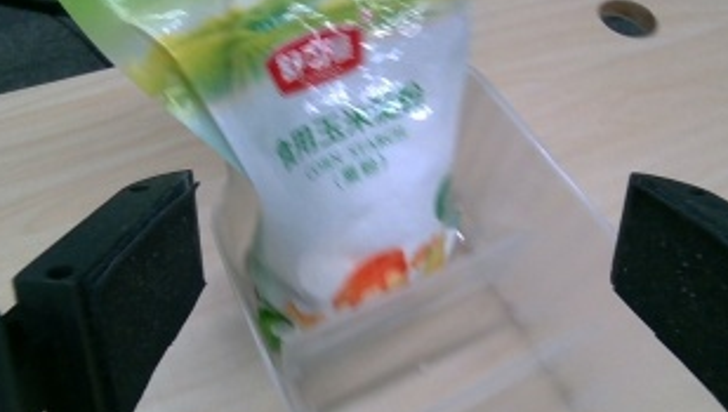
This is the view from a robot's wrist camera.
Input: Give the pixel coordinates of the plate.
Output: I don't see the plate anywhere in the frame.
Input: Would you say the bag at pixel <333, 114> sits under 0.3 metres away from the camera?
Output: Yes
